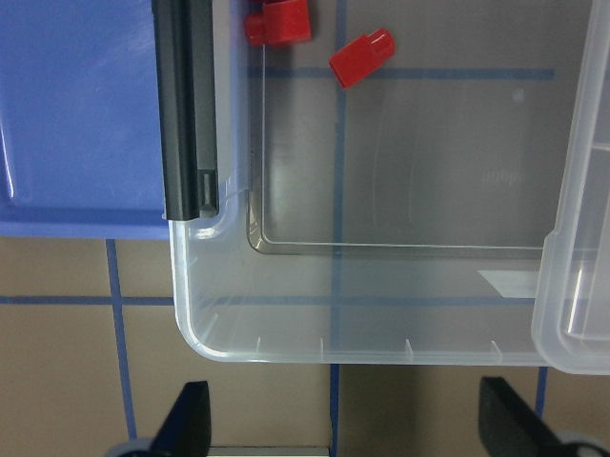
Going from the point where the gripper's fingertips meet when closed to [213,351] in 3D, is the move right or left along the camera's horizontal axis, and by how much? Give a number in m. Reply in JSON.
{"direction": "left", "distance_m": 0.074}

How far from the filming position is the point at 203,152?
0.255 meters

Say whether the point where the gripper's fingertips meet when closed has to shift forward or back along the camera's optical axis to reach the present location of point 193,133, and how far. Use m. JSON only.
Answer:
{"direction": "forward", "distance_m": 0.089}

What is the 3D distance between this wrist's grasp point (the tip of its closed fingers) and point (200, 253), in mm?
154

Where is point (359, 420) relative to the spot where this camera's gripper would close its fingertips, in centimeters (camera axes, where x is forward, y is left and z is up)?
(34.9, -4.7, -16.5)

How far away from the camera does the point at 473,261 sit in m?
0.441

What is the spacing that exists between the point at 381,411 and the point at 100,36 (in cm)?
48.3

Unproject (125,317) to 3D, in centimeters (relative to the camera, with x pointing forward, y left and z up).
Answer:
(46.9, 19.6, -9.6)

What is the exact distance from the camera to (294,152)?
427mm

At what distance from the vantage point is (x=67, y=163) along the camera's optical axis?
42.5 centimetres

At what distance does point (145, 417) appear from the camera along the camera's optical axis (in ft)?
1.653

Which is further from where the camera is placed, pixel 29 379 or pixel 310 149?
pixel 29 379

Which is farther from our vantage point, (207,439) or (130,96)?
(130,96)

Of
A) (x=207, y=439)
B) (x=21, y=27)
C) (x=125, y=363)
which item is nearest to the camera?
(x=207, y=439)

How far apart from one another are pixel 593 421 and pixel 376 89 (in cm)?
46.2

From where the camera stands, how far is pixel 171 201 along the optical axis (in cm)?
25.2

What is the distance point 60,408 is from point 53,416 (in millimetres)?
14

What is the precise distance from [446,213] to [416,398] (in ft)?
0.715

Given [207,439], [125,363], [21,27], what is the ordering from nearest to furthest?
1. [207,439]
2. [21,27]
3. [125,363]

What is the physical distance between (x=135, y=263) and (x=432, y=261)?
11.87 inches

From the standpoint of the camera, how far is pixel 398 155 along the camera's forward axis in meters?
0.429

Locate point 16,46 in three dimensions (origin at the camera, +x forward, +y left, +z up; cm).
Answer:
(39.7, 26.5, 16.5)

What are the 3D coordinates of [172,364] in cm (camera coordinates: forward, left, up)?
(48.6, 15.0, -15.1)

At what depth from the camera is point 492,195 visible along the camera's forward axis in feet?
1.441

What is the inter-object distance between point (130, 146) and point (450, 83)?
30.8 centimetres

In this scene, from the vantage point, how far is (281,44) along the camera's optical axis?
0.397 meters

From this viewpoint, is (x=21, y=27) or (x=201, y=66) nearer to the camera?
(x=201, y=66)
